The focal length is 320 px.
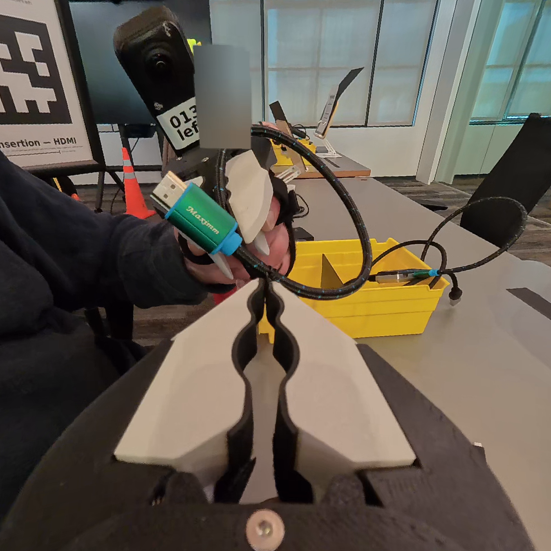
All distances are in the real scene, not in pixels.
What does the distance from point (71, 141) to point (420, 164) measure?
17.944ft

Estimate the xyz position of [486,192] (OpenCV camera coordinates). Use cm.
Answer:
(87.0, -31.5, 141.1)

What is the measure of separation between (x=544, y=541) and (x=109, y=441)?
0.398m

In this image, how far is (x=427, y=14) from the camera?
460.8 cm

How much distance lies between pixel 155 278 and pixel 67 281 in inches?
4.45

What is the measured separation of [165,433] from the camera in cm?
6.3

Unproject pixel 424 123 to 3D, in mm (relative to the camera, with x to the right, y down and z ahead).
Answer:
(2153, -2123, 5080)

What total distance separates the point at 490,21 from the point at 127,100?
4.387m

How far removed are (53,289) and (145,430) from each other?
38.2 centimetres

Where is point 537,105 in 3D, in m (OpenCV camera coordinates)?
(3.541, -2.218, 4.824)

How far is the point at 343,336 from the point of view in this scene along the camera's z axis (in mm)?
97

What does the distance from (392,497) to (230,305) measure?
7.5cm

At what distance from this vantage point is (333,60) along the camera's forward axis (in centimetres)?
469.4

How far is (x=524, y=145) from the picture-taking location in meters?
1.316

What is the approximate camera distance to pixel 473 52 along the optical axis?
453.2 cm

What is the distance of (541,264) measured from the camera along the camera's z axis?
0.811 m

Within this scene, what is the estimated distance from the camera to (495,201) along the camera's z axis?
1295 millimetres

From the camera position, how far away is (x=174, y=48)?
0.727 feet
